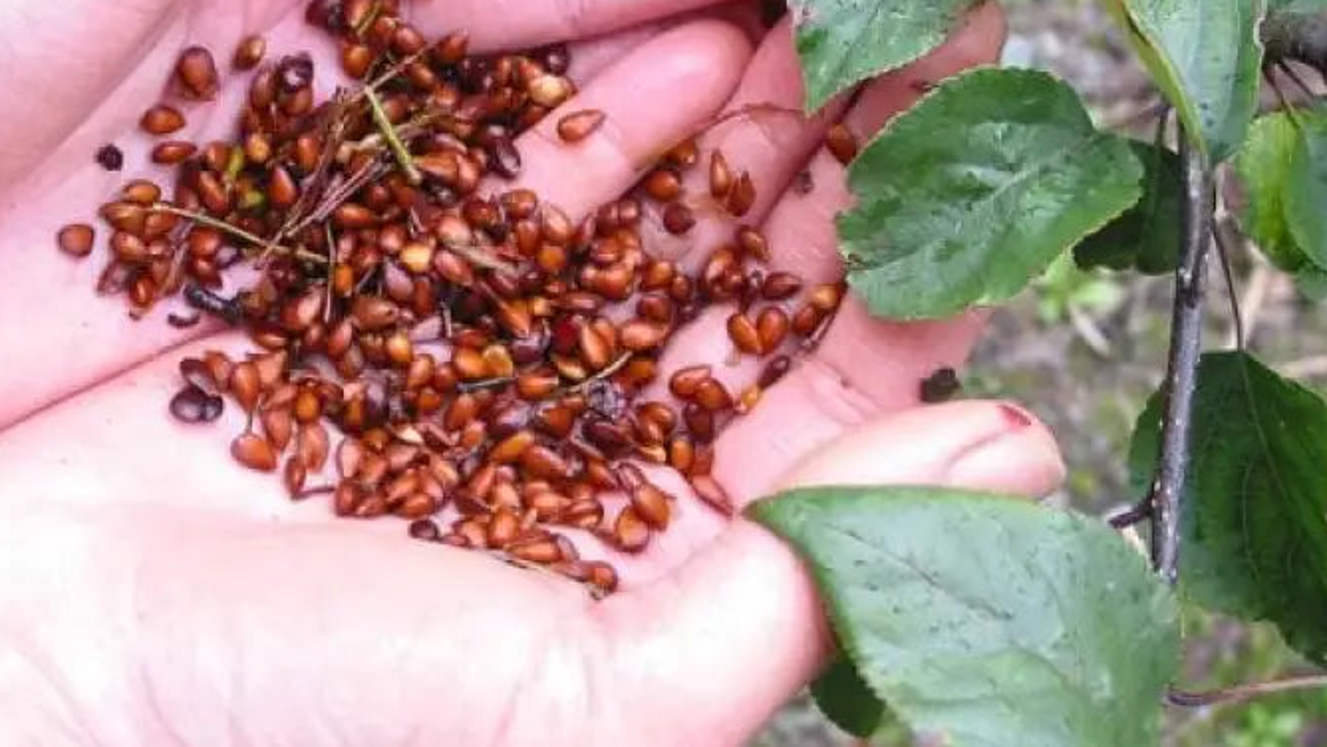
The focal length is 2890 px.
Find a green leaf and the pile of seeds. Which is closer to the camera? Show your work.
Green leaf: at (1004, 650), depth ≈ 31.8 cm
Pile of seeds: at (445, 285), depth ≈ 45.2 cm
Comparison: 31.8 < 45.2
Closer: green leaf
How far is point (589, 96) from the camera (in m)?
0.453
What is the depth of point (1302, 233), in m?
0.351
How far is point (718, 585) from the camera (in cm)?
37.4
